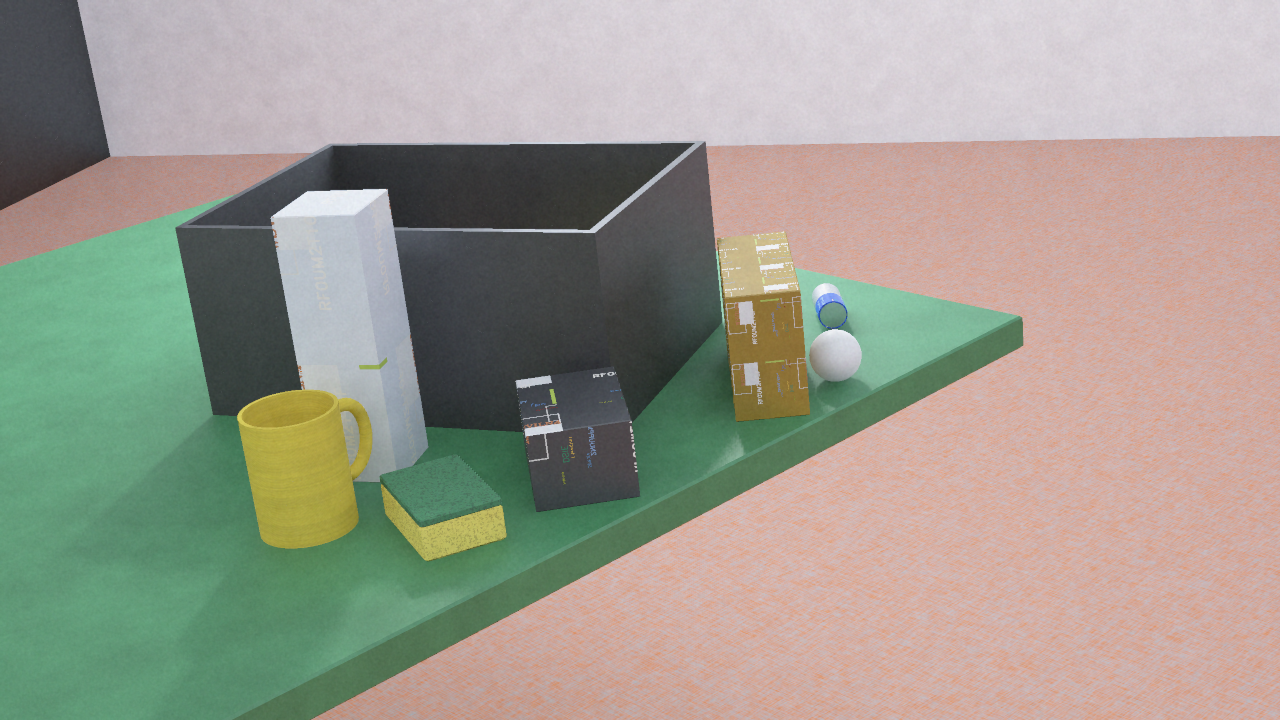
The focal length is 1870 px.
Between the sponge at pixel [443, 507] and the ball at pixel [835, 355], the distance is thirty-seven centimetres.
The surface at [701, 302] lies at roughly one hundred sixty-four centimetres from the camera.
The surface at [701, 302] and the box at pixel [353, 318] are thirty-seven centimetres apart.
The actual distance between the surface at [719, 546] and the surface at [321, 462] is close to one hundred fifty-eight centimetres.
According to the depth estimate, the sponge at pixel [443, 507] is one hundred thirty-one centimetres from the camera.
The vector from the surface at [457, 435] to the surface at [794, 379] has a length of twenty-eight centimetres.
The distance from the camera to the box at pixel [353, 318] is one hundred thirty-nine centimetres.
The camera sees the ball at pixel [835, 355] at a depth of one hundred fifty-one centimetres.
